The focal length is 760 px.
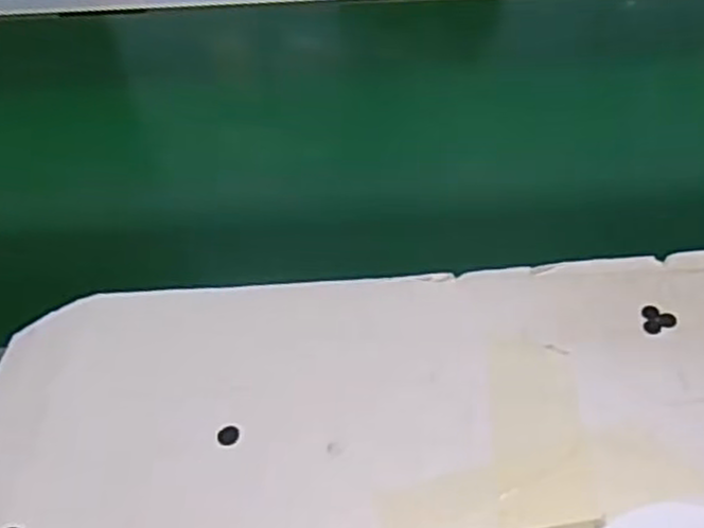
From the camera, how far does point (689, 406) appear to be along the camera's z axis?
0.362 m

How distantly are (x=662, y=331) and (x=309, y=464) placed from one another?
20.0cm

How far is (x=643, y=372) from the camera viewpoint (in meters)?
0.379

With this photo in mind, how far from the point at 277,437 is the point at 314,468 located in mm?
27

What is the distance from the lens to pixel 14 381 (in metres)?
0.438

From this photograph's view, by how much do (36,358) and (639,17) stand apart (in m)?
1.046

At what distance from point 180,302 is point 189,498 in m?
0.124

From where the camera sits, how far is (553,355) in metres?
0.392

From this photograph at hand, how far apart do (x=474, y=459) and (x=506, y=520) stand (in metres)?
0.032

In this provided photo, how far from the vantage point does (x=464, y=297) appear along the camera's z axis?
426mm

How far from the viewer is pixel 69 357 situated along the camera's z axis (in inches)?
17.27

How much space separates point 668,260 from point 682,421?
0.351ft

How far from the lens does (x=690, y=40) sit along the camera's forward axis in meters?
1.123

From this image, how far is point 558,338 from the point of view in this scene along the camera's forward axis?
402 mm

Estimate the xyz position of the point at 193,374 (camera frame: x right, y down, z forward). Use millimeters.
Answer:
(-80, 58, 421)

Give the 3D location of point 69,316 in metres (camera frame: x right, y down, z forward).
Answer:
(-0.156, 0.029, 0.460)

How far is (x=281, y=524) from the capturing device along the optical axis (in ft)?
1.176

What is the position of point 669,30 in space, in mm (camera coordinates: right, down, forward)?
(508, -372, 1134)
